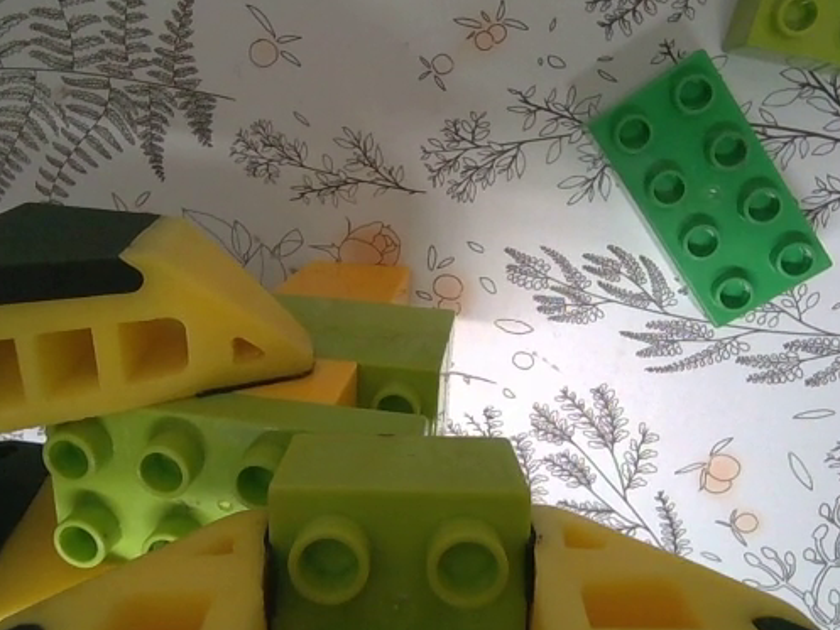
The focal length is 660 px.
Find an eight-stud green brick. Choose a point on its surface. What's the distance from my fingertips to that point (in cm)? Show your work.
Where the fingertips would meet: pixel (395, 544), depth ≈ 9.3 cm
Eight-stud green brick: pixel (707, 188), depth ≈ 16.2 cm
Ahead = object depth - fingertip depth = 16.2 - 9.3 = 6.9 cm
Right of the fingertips ≈ 7.8 cm
Down from the fingertips ≈ -6.2 cm
Distance = √(ahead² + right² + down²) = √(6.9² + 7.8² + (-6.2)²) = 12.1 cm
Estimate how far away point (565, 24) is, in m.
0.176
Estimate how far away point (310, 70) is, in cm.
19.0
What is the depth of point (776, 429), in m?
0.194
